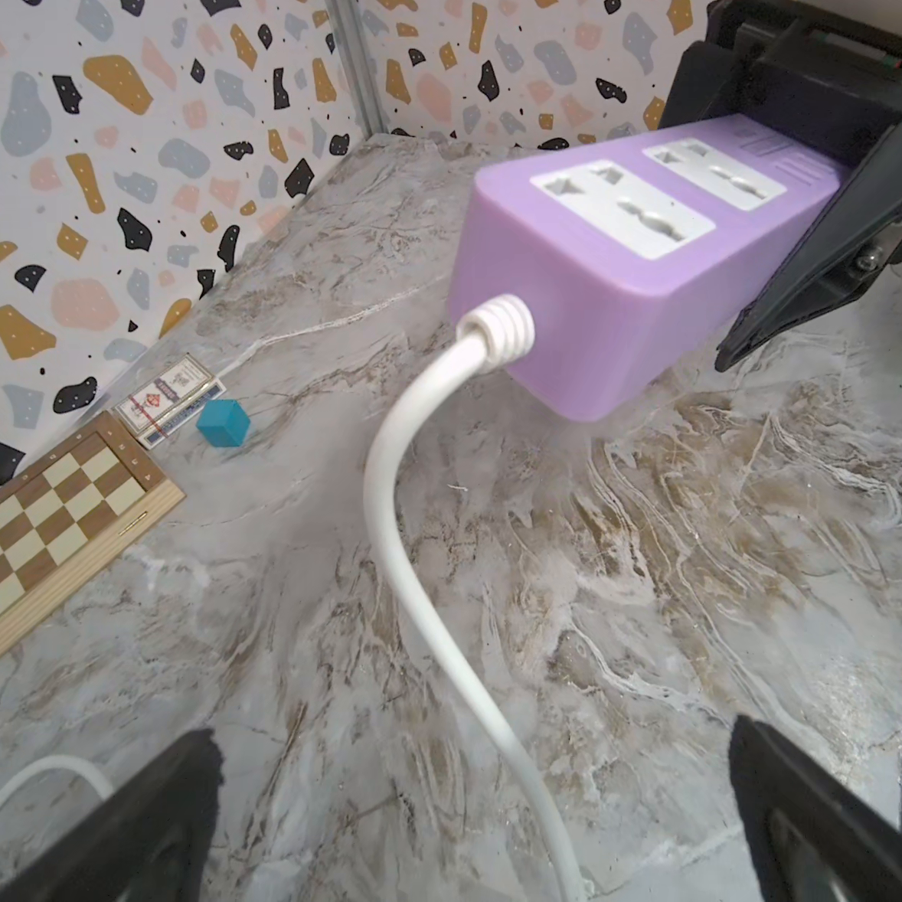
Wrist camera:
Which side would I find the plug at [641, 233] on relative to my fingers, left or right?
right
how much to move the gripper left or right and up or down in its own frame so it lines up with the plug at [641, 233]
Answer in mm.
right 35, up 79
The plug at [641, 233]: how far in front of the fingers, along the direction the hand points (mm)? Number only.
56
